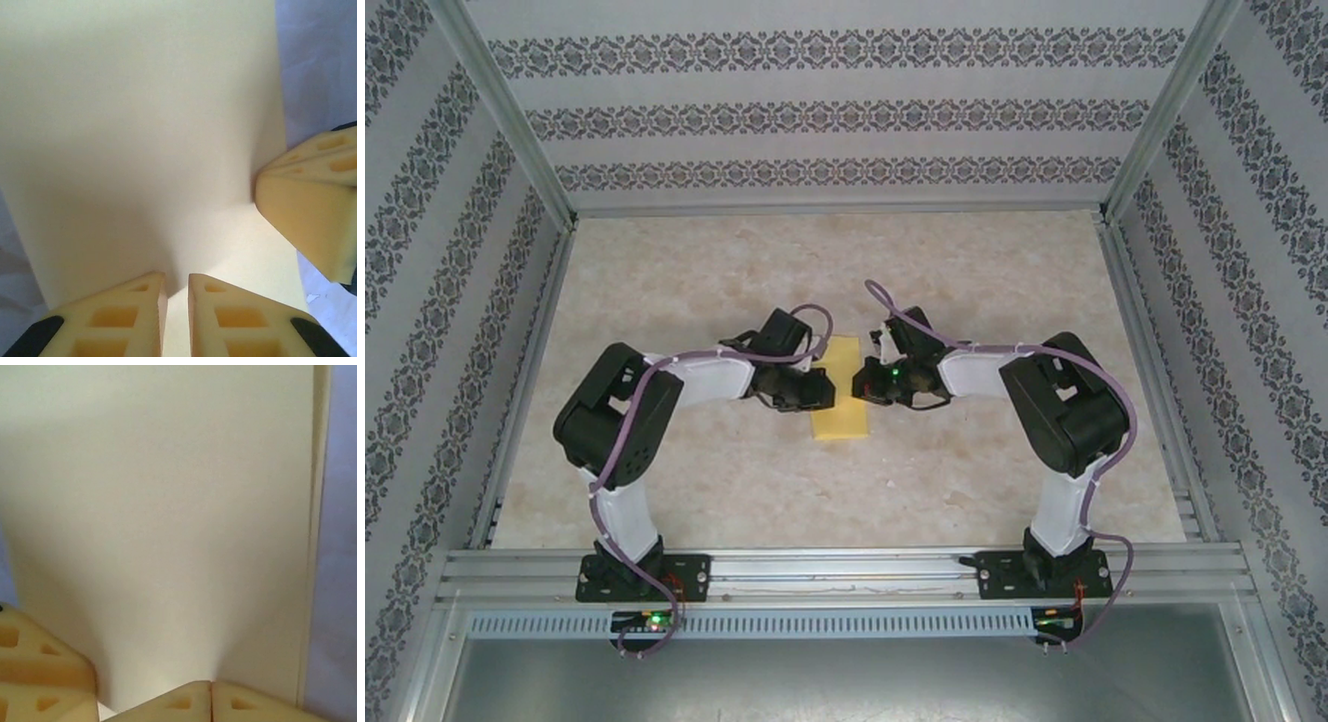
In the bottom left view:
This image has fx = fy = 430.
Query: What's the depth to the surface at (178,453)?
Result: 89 millimetres
Query: Please tell me the depth of the paper at (144,463) as seen from the camera.
Result: 96 millimetres
Query: Calculate the distance from the paper at (144,463) to the surface at (217,695).
Result: 52 millimetres
Query: What's the extra depth of the surface at (63,615) beyond the surface at (217,695)?
Result: 51 millimetres
Query: The surface at (178,453) and the surface at (256,687): distance?
Result: 51 millimetres
Query: Can you tell how far the surface at (271,669) is from the camera?
Result: 83 millimetres
Query: Camera-to-surface at (256,687) range?
Result: 87 millimetres
Query: how far away is the surface at (63,615) from the surface at (178,606)
Result: 51 millimetres
